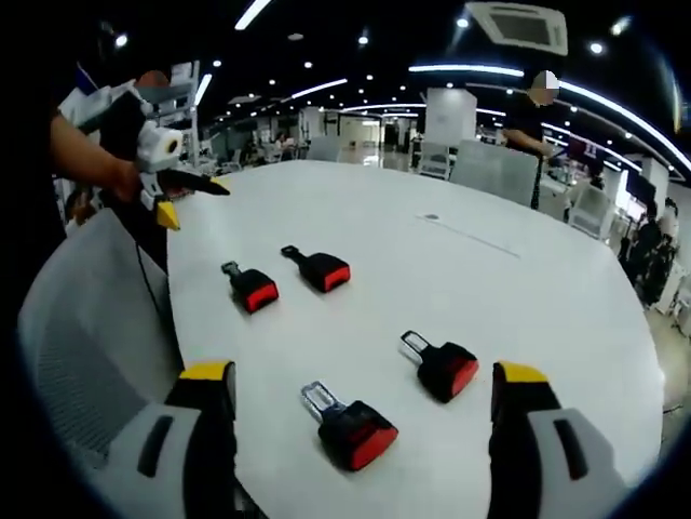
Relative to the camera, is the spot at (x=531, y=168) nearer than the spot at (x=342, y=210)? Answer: no
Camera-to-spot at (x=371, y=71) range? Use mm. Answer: 3842
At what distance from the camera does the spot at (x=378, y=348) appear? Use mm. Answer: 234
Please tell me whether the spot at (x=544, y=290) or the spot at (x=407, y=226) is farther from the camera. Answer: spot at (x=407, y=226)
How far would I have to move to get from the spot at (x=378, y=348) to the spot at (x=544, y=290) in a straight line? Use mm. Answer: 341
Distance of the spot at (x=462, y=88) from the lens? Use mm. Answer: 3455
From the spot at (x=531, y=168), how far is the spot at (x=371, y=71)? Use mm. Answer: 5047
